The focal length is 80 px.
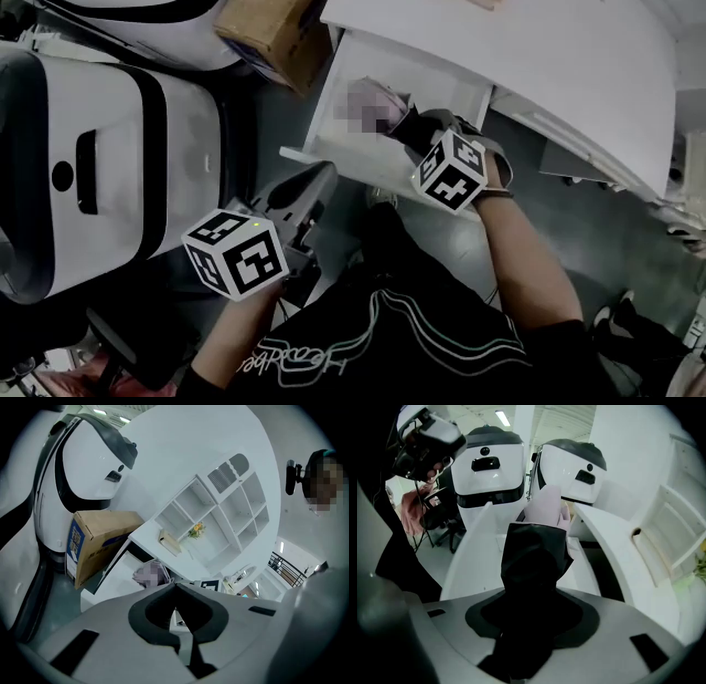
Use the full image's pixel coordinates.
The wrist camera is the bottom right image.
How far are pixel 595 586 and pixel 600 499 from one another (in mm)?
941

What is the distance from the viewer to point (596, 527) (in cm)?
16.6

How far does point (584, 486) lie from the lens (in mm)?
512

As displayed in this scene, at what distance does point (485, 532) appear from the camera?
19.5cm

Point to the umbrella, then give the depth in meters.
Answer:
(533, 563), 0.078 meters

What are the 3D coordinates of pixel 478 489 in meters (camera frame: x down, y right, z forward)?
(-0.372, -0.356, 0.460)

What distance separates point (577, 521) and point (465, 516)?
759mm

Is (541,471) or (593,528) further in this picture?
(541,471)

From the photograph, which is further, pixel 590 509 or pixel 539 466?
pixel 539 466

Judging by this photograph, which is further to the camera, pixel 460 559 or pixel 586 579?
pixel 586 579

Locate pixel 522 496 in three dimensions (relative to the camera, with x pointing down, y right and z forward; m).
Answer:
(-0.396, -0.076, 0.641)

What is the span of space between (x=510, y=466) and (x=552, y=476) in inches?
11.58

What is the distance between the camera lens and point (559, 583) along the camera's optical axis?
258mm

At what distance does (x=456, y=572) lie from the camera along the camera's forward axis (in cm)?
9.5

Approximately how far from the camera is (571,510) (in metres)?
0.398

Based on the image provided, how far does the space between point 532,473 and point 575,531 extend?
0.744m

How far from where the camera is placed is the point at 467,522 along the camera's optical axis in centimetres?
59.7

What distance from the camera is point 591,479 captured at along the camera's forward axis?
1.503 ft
